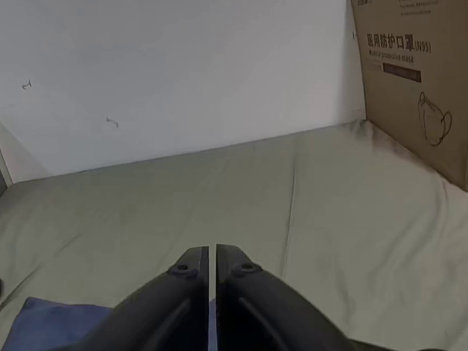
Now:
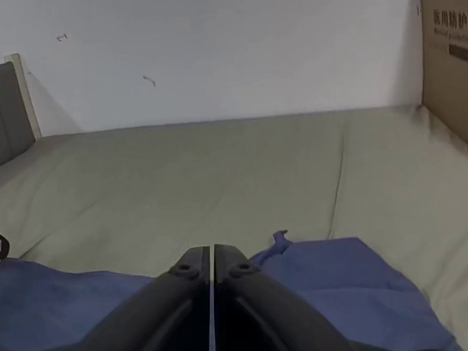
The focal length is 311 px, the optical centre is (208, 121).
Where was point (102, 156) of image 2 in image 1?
[76, 196]
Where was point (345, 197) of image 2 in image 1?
[299, 208]
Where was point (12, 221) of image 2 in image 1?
[0, 263]
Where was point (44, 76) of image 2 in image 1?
[11, 123]
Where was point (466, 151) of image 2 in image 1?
[407, 155]
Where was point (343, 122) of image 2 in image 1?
[293, 144]
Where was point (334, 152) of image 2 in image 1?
[287, 172]
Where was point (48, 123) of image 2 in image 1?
[18, 170]
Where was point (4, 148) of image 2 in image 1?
out of view
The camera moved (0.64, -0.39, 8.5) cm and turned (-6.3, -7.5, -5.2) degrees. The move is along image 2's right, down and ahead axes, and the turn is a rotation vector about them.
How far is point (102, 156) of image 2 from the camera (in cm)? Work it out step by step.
Same point in image 1: (76, 196)
Lens distortion: too large to triangulate
Estimated depth: about 90.1 cm
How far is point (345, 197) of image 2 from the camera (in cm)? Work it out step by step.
Same point in image 1: (299, 208)
Lens distortion: too large to triangulate
Estimated depth: about 51.5 cm
